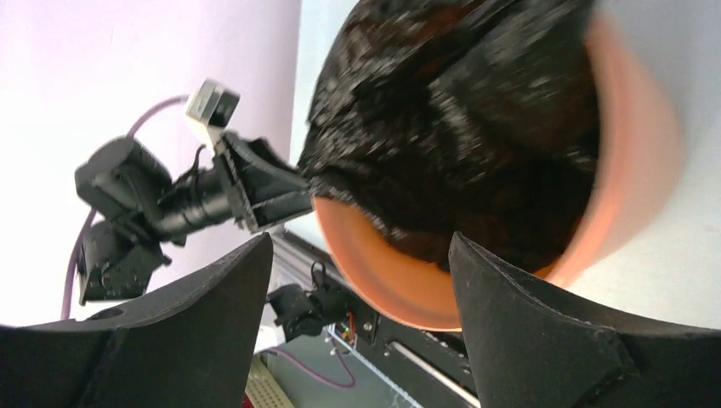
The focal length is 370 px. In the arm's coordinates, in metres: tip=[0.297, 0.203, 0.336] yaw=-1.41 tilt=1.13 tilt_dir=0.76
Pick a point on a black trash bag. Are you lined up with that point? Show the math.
Black trash bag: pixel (451, 142)
Going straight down, the gripper lands at: (558, 219)
Offset right in the picture: about -0.054 m
Offset up in the picture: about 0.057 m
Picture right, in the arm's axes = (cos(yaw), sin(yaw)) = (cos(-1.41), sin(-1.41)) = (0.160, -0.987)
Picture up, in the arm's axes = (-sin(yaw), cos(yaw)) = (0.987, 0.160)
Move = offset right * picture right + offset up * picture up = -0.054 * (0.160, -0.987) + 0.057 * (0.987, 0.160) = (0.048, 0.062) m
Target = tip + move = (0.297, 0.203) + (0.048, 0.062) = (0.345, 0.265) m
Length of the move = sqrt(0.048^2 + 0.062^2) = 0.078 m
Lined up (within 0.02 m)? 0.078 >= 0.02, so no
